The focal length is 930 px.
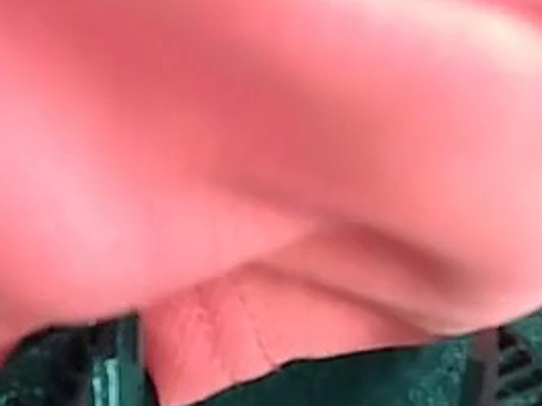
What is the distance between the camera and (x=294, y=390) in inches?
5.92

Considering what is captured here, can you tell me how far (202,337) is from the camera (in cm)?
12.9

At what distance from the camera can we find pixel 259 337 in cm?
13.1

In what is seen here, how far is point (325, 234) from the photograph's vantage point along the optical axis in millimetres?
123

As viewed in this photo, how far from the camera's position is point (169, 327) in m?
0.13

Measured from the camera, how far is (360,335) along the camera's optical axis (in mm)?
132

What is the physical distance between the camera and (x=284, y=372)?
0.490 ft

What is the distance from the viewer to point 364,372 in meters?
0.15

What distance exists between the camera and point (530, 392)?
11.2cm

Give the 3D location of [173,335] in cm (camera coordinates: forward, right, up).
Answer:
(12.9, -1.3, -1.8)

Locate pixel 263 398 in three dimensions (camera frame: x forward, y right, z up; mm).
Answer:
(150, -1, -31)

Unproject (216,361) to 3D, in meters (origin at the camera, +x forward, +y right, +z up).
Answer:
(0.130, -0.008, -0.022)
